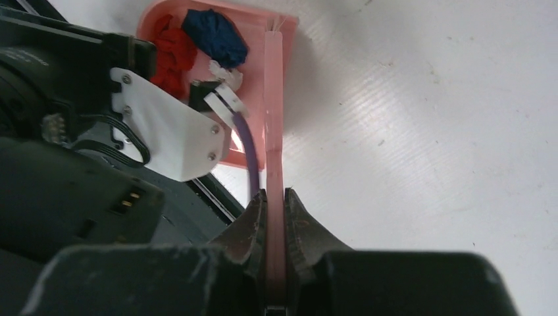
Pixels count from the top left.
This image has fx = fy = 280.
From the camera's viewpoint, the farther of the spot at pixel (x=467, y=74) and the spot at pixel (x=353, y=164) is the spot at pixel (x=353, y=164).
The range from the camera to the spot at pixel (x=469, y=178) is 269 mm.
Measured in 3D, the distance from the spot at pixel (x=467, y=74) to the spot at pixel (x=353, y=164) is 125 mm.
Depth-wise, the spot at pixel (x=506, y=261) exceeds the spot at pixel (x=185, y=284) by 267 mm.
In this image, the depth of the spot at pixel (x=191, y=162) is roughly 176 mm.
